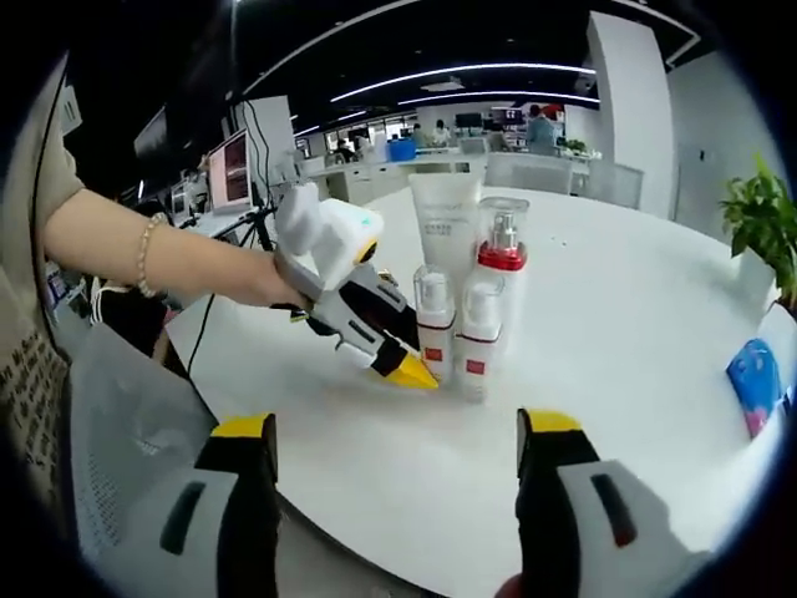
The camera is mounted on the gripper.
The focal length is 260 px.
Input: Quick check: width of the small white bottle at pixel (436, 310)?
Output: 1.1 in
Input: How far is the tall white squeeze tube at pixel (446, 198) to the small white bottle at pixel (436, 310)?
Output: 3.5 in
